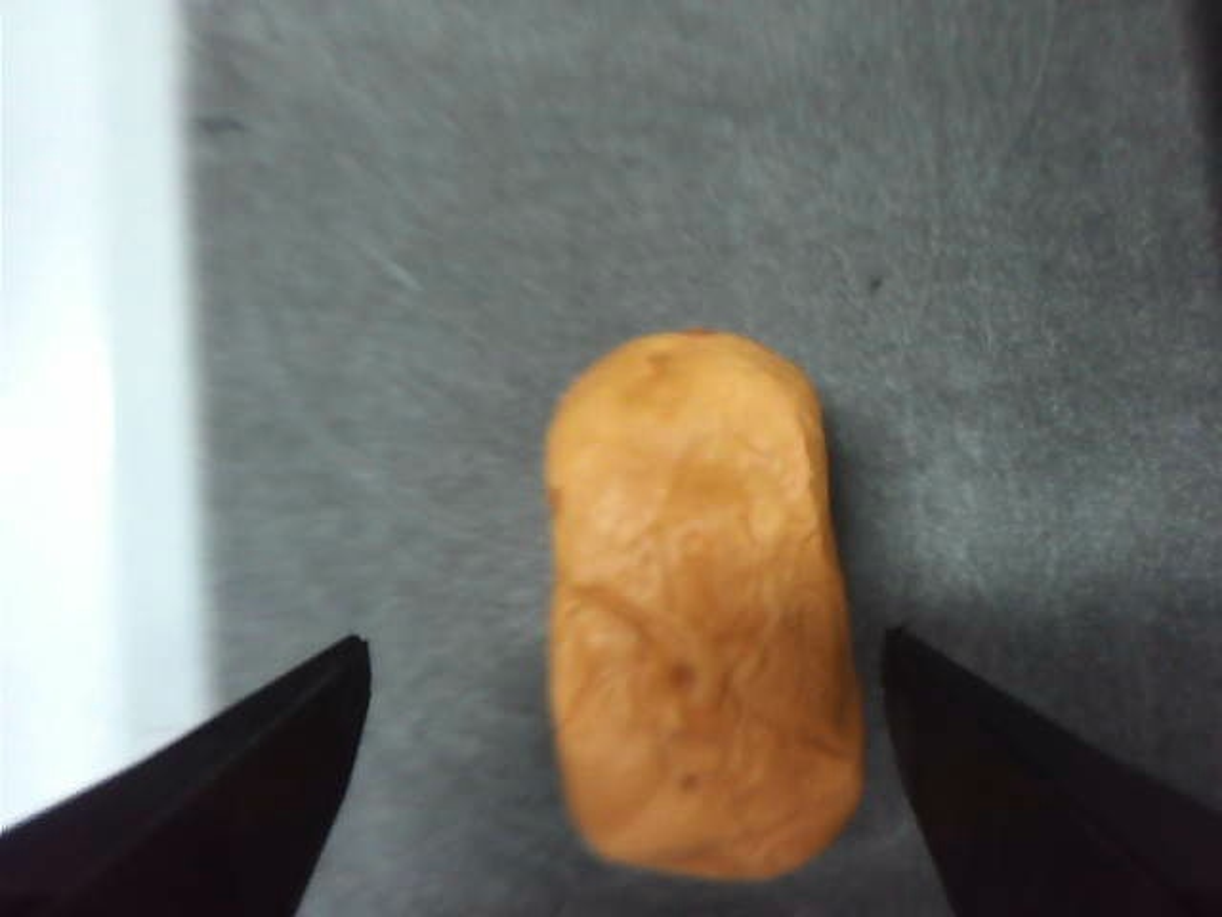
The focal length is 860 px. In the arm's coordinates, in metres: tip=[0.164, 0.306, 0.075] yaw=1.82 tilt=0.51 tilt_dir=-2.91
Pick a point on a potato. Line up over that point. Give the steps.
Potato: at (697, 602)
Where the gripper would land: (632, 661)
Error right in the image ~ 0.009 m
Error up in the image ~ 0.009 m
Image right, in the arm's axes = (cos(yaw), sin(yaw)) = (cos(1.82), sin(1.82)) = (-0.247, 0.969)
Image up, in the arm's axes = (-sin(yaw), cos(yaw)) = (-0.969, -0.247)
Move = error right * image right + error up * image up = 0.009 * (-0.247, 0.969) + 0.009 * (-0.969, -0.247) = (-0.011, 0.006) m
Target = tip + move = (0.164, 0.306) + (-0.011, 0.006) = (0.153, 0.312) m
Distance to move = sqrt((-0.011)**2 + 0.006**2) = 0.013 m
Lined up already (within 0.02 m)? 0.013 < 0.02, so yes
